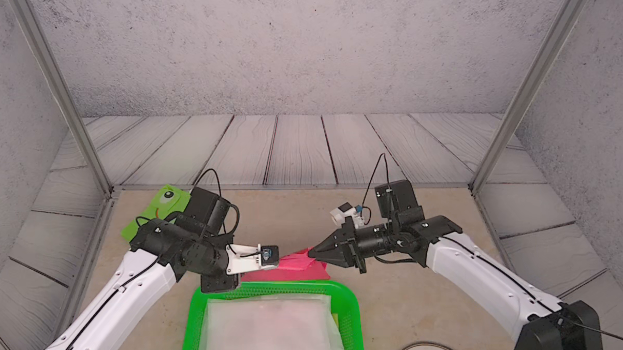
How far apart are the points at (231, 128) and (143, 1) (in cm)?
37.7
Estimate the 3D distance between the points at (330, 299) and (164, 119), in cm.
66.0
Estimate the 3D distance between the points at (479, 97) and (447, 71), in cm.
13.1
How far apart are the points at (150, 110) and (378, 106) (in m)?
0.62
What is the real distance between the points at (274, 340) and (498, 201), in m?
0.82
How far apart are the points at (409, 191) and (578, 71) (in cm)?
54.2
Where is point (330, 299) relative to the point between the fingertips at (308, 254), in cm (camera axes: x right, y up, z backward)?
6.1, -11.4, -12.2
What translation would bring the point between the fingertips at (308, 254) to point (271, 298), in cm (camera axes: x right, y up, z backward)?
-7.4, -11.3, -12.9
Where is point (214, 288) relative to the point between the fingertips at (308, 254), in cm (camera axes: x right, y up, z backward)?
-17.3, -4.9, 9.1
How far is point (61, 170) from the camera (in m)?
1.03
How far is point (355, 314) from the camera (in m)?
0.86
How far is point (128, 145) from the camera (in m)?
1.16
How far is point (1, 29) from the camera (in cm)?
79.9
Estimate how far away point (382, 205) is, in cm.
70.3
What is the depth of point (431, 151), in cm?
118.3
